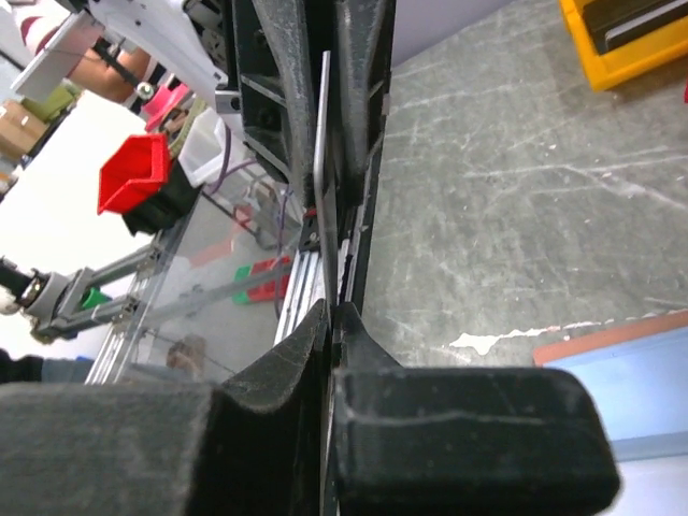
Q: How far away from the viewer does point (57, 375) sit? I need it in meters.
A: Point (57, 375) sits about 0.94m away.
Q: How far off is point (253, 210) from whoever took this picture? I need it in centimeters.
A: 77cm from the camera.
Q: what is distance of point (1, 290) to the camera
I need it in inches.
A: 37in from the camera.
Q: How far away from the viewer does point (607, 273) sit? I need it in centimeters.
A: 32cm or so.
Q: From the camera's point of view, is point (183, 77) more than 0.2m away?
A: yep
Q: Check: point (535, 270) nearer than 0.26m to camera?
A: nope
